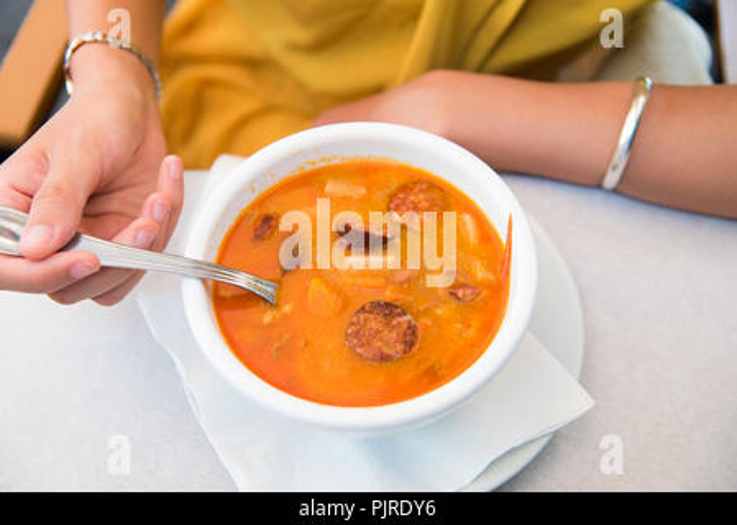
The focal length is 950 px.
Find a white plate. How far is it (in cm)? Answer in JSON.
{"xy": [542, 325], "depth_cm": 44.7}
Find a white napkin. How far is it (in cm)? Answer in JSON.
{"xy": [352, 456], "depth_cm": 42.1}
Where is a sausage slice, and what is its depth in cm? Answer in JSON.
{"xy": [381, 332], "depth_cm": 40.7}
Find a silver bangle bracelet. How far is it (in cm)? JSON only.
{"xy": [627, 135], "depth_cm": 48.1}
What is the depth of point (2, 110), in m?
0.531
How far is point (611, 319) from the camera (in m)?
0.464
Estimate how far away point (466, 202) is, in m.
0.441
